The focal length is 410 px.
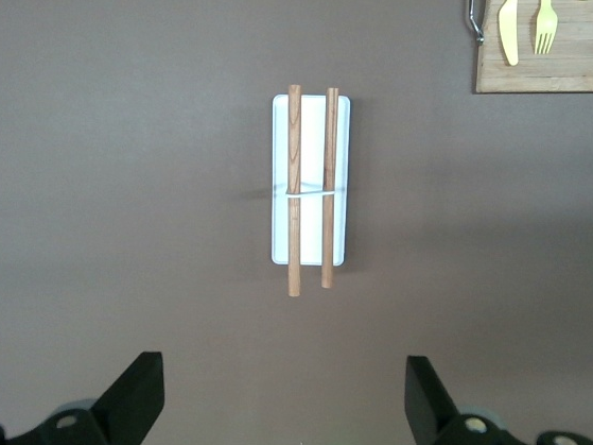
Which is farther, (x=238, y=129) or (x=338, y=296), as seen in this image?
(x=338, y=296)

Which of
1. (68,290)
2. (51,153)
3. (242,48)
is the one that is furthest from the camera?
(68,290)

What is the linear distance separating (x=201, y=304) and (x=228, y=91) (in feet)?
1.043

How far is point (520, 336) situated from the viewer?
62.4 centimetres

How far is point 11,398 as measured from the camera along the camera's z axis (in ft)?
2.243

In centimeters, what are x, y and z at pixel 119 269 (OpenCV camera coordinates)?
(-26.9, 7.1, 63.2)

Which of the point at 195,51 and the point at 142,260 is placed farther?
the point at 142,260

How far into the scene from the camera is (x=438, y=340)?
632mm

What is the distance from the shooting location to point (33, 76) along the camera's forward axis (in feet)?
1.904

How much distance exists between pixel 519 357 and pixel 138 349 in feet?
1.976

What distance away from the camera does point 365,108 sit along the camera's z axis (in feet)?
1.869

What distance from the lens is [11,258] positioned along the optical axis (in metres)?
0.635

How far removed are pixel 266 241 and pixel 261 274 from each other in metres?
0.052

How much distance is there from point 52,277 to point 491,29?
723 millimetres

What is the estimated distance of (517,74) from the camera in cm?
53.6

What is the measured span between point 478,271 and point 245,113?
1.359 ft

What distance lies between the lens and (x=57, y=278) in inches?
25.15

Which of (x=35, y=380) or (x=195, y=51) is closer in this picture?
(x=195, y=51)

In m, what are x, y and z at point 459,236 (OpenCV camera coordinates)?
(0.242, 0.020, 0.598)

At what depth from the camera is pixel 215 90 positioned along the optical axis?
57.4 cm

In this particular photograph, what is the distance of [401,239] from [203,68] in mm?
371

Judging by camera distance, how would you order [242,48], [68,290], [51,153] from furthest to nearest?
[68,290] → [51,153] → [242,48]

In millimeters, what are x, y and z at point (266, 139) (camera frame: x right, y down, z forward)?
(-42, -117, 584)
